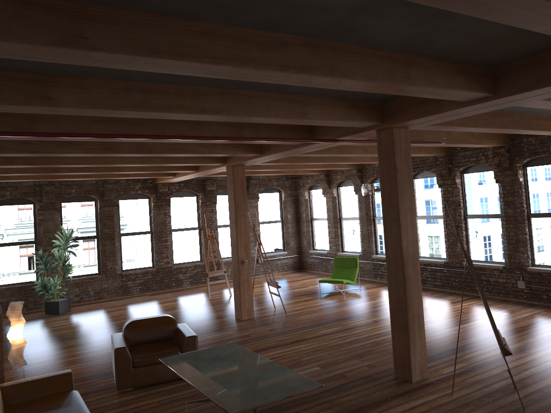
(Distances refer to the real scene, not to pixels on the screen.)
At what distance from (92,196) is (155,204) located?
1712mm

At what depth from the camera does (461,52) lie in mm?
3986

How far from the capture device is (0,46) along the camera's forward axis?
2454 millimetres

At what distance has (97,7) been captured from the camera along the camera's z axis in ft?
8.64

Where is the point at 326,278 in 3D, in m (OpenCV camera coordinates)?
(1.50, 2.77, 14.07)

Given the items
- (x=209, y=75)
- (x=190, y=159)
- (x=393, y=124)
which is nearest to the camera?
(x=209, y=75)

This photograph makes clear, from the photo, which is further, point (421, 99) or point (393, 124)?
point (393, 124)

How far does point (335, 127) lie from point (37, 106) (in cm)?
388

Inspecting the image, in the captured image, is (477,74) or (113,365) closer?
(477,74)

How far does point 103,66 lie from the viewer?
288 centimetres

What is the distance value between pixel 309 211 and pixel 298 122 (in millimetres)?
10578

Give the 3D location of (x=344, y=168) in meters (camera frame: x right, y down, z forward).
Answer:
(1.87, -0.45, 12.97)

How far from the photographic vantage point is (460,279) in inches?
421

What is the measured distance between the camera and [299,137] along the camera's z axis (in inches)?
271

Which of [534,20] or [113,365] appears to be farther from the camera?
[113,365]

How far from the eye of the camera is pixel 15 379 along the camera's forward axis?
22.2 feet

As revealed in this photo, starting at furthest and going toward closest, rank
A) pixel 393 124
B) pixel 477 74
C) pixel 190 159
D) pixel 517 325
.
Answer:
pixel 190 159, pixel 517 325, pixel 393 124, pixel 477 74

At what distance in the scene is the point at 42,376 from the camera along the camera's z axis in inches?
200

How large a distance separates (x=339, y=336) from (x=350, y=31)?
5823mm

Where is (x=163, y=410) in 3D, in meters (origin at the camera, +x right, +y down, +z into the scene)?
(-1.26, 2.55, 5.38)

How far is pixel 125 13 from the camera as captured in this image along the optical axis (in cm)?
271

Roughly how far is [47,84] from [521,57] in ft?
13.3

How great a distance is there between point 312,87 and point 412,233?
2.29 metres
